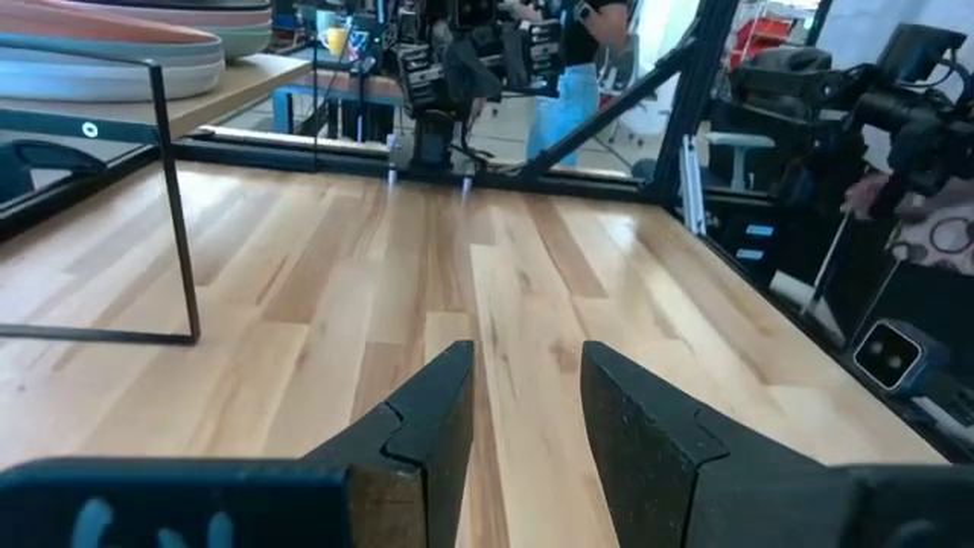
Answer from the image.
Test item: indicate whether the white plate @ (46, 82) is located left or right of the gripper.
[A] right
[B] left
B
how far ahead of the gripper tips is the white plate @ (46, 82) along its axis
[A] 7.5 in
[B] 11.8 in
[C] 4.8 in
A
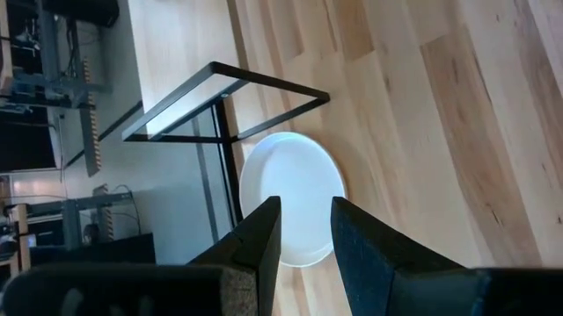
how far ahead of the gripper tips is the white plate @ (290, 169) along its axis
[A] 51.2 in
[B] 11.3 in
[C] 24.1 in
B
